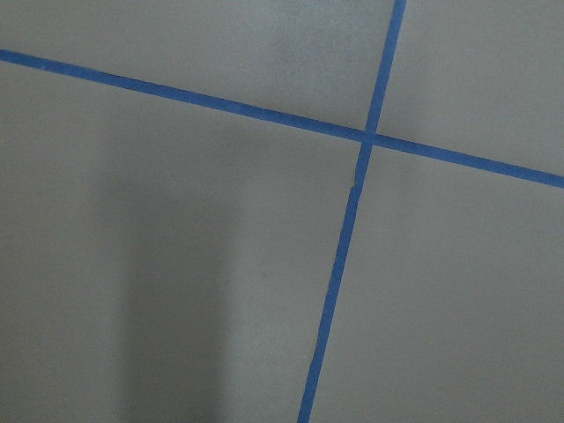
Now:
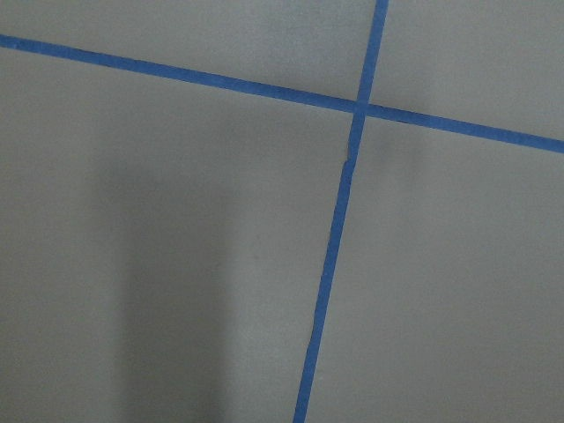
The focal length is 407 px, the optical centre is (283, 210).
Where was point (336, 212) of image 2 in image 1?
[341, 235]
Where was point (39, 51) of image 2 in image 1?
[67, 73]
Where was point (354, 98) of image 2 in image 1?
[363, 128]
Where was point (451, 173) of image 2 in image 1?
[452, 201]
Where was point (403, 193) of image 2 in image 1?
[405, 219]
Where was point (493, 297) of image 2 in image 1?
[489, 320]
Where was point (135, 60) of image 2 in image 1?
[158, 85]
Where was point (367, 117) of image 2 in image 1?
[374, 146]
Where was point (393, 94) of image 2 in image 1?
[399, 126]
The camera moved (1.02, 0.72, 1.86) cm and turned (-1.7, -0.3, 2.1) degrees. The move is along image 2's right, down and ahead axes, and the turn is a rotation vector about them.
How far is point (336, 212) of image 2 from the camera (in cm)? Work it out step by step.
Same point in image 1: (341, 235)
Lens distortion: small
Corrected for the turn = (341, 235) rotated by (1.7, 0.3, -2.1) degrees = (344, 221)
Disparity in y = 221 − 212 = 9 px, too small to triangulate
Depth ≈ 34.2 cm
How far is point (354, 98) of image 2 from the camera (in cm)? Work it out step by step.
Same point in image 1: (363, 128)
Lens distortion: small
Corrected for the turn = (363, 128) rotated by (1.7, 0.3, -2.1) degrees = (362, 112)
Disparity in y = 112 − 98 = 14 px
Pixels from centre = 112 − 210 = -98 px
Depth = (focal length × move down − pixels from centre × move ahead) ÷ disparity = (407 × 0.72 − (-98) × 1.86) ÷ 14 = (293.04 − (-182.28)) ÷ 14 = 475.32 ÷ 14 = 34.0 cm
